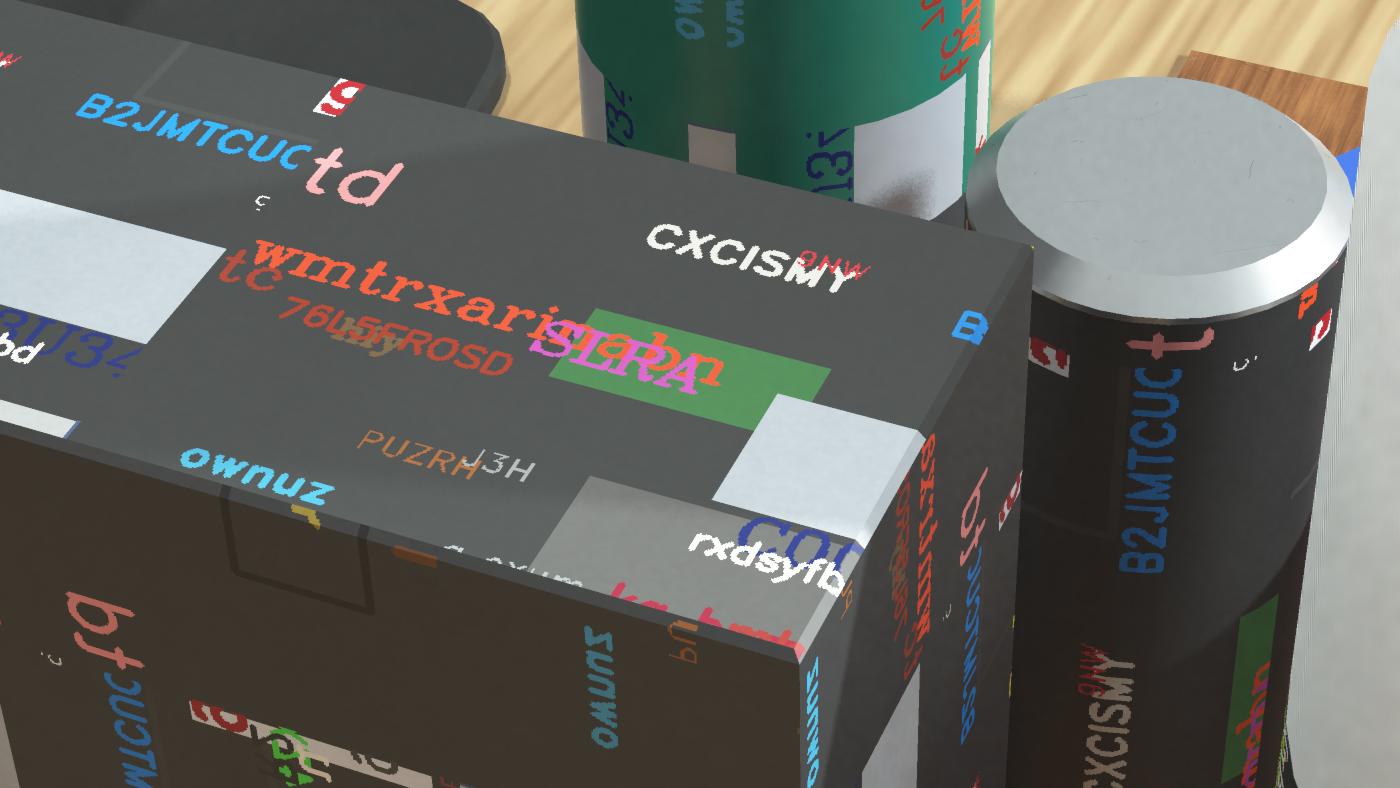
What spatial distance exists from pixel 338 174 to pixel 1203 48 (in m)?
0.423

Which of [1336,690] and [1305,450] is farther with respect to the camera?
[1305,450]

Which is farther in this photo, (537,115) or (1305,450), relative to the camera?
(537,115)

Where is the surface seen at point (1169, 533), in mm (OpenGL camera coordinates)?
(65, -19, -464)

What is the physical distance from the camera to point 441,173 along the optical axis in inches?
12.39

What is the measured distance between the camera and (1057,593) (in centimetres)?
47.7

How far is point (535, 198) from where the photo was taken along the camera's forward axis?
1.022 feet

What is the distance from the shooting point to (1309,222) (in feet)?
1.466

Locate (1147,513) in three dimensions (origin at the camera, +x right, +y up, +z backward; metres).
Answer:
(0.062, -0.017, -0.462)

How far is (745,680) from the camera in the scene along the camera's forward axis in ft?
0.885

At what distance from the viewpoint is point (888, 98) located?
57.9 cm

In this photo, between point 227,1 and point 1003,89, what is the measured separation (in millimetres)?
167

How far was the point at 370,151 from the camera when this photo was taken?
1.042 feet

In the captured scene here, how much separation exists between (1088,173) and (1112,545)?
0.173 ft

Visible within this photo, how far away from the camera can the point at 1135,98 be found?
0.469m

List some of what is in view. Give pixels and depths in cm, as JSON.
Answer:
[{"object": "can", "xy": [1163, 424], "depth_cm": 45.1}]

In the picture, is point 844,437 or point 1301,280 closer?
point 844,437

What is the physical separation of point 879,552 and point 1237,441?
0.184 meters
